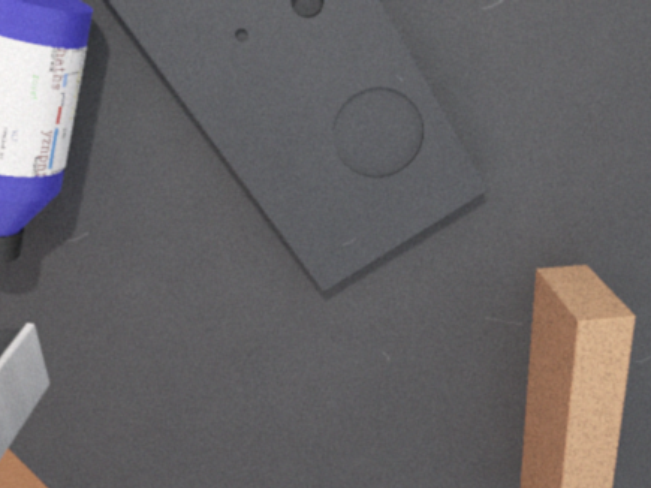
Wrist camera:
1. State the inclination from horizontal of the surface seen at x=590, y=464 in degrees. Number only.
0
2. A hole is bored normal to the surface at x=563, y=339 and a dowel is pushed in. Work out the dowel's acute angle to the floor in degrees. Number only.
0
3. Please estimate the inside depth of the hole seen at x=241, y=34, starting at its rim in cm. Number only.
0.3
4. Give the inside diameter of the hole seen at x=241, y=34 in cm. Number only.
0.6
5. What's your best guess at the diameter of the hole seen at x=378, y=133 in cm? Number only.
4.5
